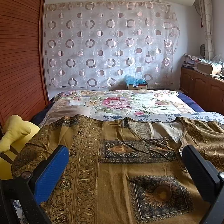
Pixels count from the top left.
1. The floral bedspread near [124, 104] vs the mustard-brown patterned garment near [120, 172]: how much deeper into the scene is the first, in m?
0.99 m
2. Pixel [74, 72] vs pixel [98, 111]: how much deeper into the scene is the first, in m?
0.93 m
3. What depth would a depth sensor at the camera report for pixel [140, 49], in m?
1.95 m
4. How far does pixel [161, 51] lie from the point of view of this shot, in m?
1.96 m
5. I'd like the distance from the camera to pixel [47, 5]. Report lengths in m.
1.52 m
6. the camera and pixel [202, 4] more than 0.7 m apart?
yes
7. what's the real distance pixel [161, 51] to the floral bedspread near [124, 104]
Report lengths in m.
1.36 m
